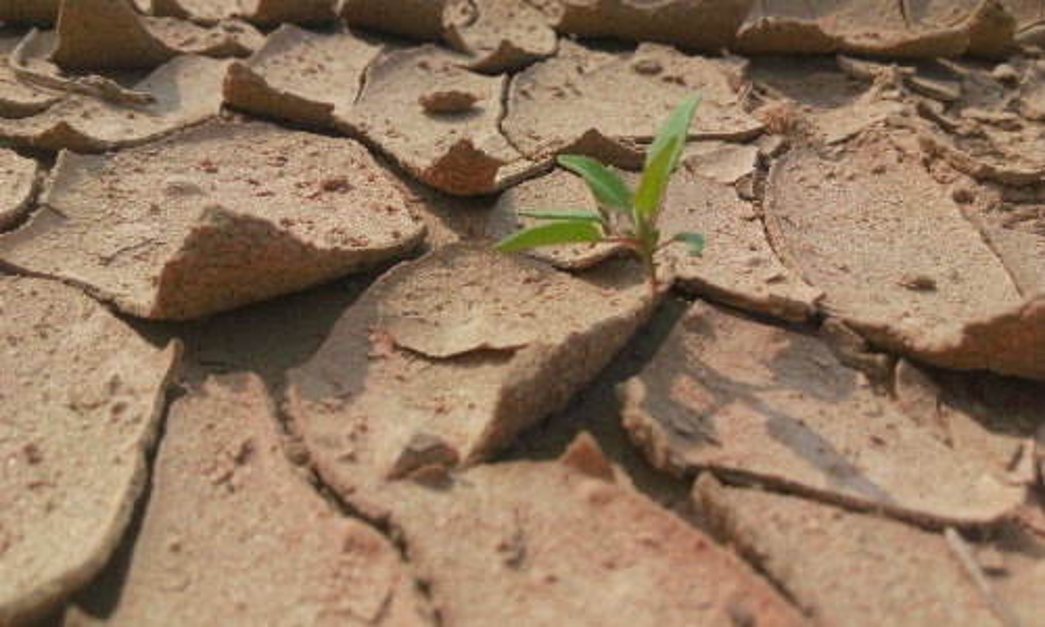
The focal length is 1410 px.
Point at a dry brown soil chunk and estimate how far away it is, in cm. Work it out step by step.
Location: (799, 423)
Edge pixels: (644, 368), (1016, 502)
Span in the image = sqrt((1016 - 644)^2 + (502 - 368)^2) = 395 px
True span ≈ 8.3 cm
Distance = focal length * true span / span in the image = 1410 * 8.3 / 395 = 29.6 cm
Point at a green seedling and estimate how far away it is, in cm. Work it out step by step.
Location: (619, 203)
Edge pixels: (502, 251), (699, 101)
Span in the image = sqrt((699 - 502)^2 + (251 - 101)^2) = 248 px
True span ≈ 5.6 cm
Distance = focal length * true span / span in the image = 1410 * 5.6 / 248 = 31.8 cm
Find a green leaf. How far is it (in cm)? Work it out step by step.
Location: (550, 235)
Edge pixels: (494, 245), (598, 230)
Span in the image = sqrt((598 - 494)^2 + (245 - 230)^2) = 105 px
True span ≈ 2.3 cm
Distance = focal length * true span / span in the image = 1410 * 2.3 / 105 = 30.9 cm
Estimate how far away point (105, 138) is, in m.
0.39
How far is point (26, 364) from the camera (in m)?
0.32
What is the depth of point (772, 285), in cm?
33.1
